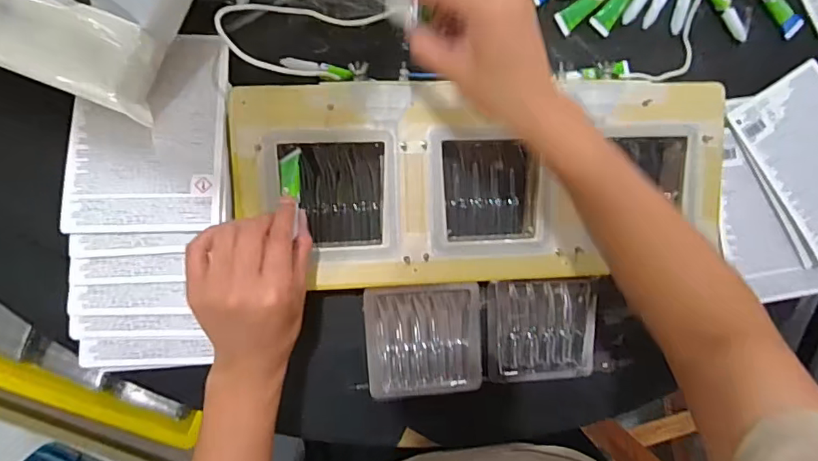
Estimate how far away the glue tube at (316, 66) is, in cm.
44.4
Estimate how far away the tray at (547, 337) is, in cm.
49.5
